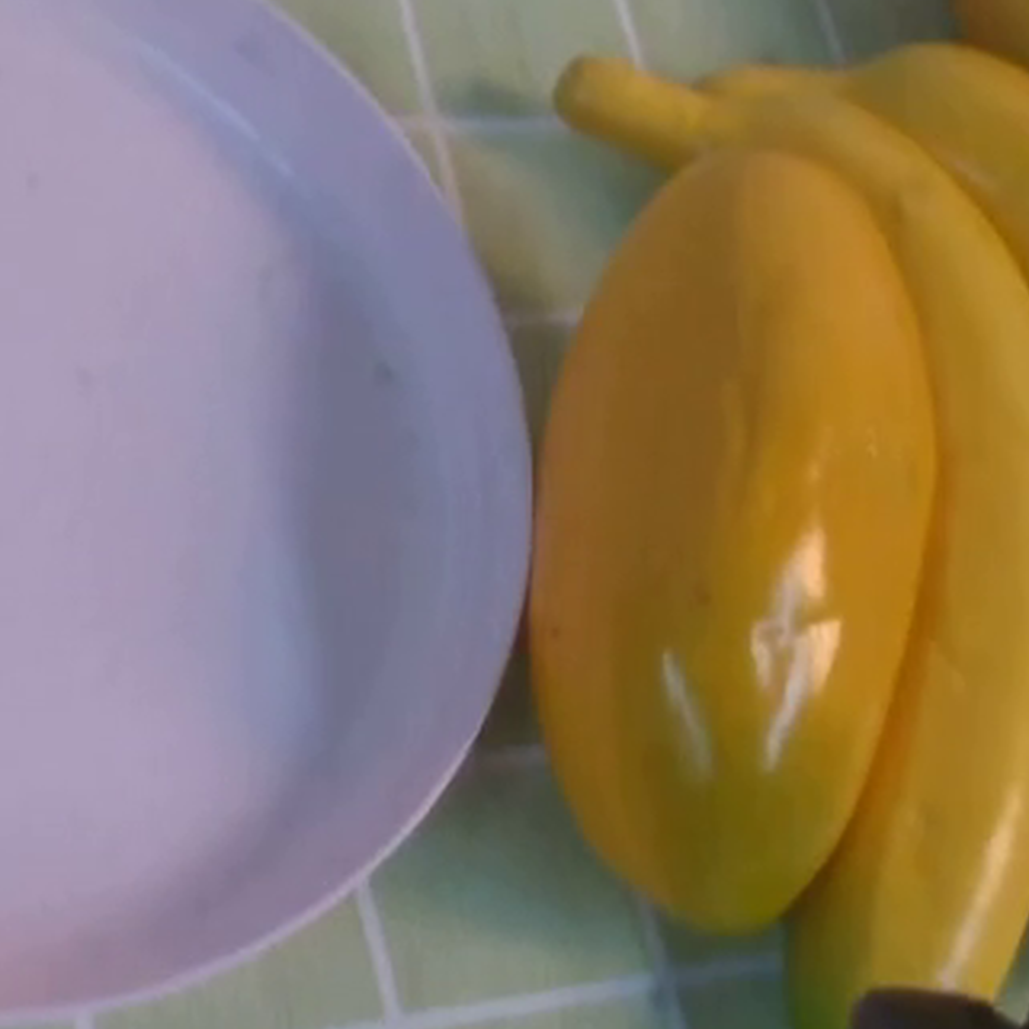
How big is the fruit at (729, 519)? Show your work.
True span ≈ 12.4 cm
Edges: (665, 905), (790, 159)
Span in pixels = sqrt((790 - 665)^2 + (905 - 159)^2) = 756 px
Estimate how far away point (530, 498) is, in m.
0.313
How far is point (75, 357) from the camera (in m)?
0.315
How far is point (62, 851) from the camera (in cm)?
28.5
